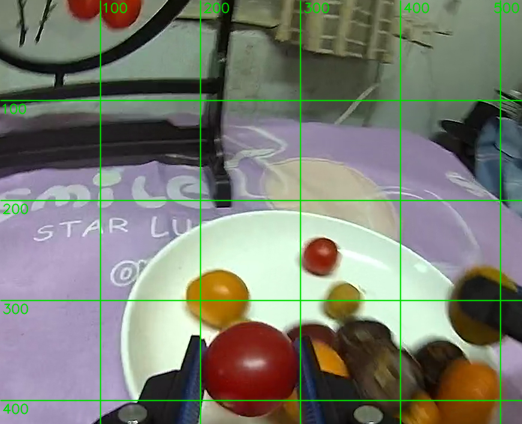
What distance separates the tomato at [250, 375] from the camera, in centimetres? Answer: 9.4
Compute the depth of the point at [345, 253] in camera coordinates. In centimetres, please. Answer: 31.7
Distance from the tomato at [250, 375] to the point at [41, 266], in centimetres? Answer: 23.5
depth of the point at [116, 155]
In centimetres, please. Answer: 38.7
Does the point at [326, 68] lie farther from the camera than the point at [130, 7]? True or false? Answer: True
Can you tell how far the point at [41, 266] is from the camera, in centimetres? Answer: 25.4
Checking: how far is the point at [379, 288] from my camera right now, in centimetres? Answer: 29.7
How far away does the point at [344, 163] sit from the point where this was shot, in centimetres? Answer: 46.9
